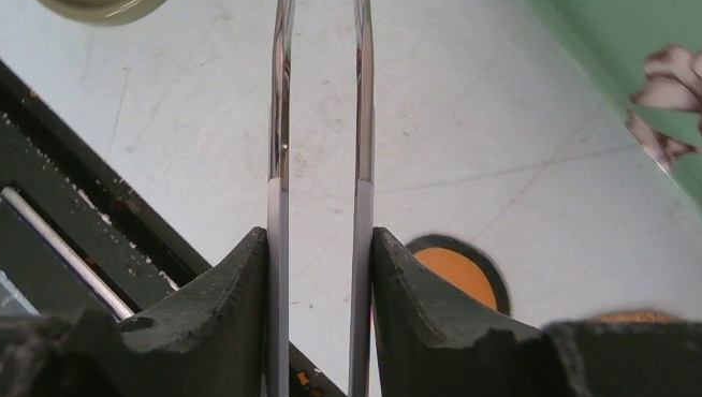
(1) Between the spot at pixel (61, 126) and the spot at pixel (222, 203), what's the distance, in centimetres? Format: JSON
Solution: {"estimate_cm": 16.5}
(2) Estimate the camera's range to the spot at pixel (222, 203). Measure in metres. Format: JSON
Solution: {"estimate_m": 0.330}
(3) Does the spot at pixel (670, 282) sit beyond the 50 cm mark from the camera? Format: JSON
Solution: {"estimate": false}
